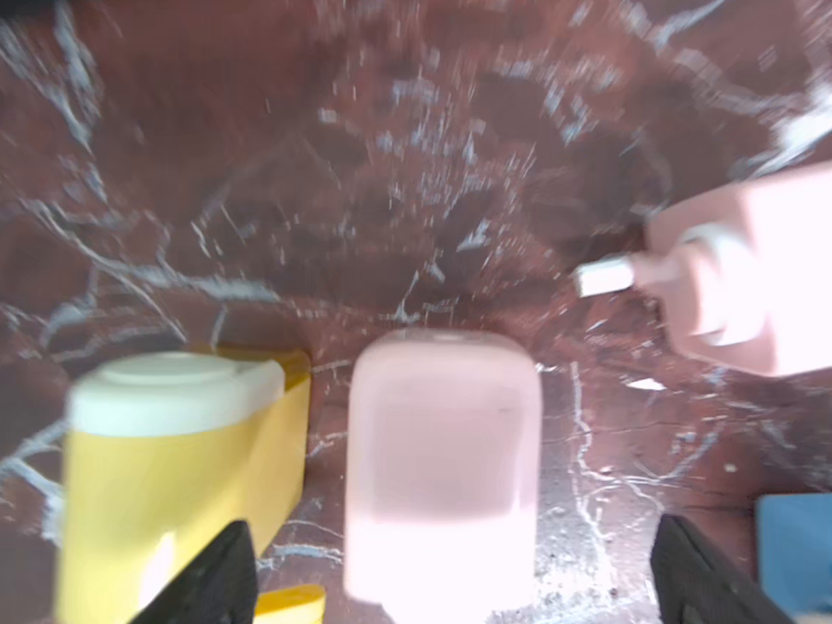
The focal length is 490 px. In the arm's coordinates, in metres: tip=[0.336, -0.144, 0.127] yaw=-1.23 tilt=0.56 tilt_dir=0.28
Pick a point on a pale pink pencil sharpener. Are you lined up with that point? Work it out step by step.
Pale pink pencil sharpener: at (444, 388)
Going straight down, the gripper lands at: (451, 477)
Gap right in the image ≈ -0.002 m
Gap up in the image ≈ 0.022 m
Image right, in the arm's axes = (cos(yaw), sin(yaw)) = (cos(-1.23), sin(-1.23)) = (0.334, -0.942)
Image up, in the arm's axes = (-sin(yaw), cos(yaw)) = (0.942, 0.334)
Move = gap right · image right + gap up · image up = -0.002 · (0.334, -0.942) + 0.022 · (0.942, 0.334) = (0.020, 0.009) m
New position = tip + move = (0.336, -0.144) + (0.020, 0.009) = (0.356, -0.135) m
Length of the move = √(0.020² + 0.009²) = 0.022 m
Lined up (within 0.02 m)? 0.022 ≥ 0.02, so no
